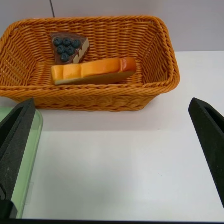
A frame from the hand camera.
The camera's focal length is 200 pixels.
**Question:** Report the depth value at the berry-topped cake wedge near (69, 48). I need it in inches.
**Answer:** It's about 13.9 inches away.

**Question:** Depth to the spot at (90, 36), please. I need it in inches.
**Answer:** Its depth is about 16.1 inches.

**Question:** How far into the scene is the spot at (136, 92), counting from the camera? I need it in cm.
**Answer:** It's roughly 27.8 centimetres from the lens.

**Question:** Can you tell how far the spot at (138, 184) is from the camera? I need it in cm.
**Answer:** Its depth is about 28.5 centimetres.

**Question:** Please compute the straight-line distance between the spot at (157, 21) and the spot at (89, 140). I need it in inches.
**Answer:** Close to 9.8 inches.

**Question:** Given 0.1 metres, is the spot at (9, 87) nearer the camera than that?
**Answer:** no

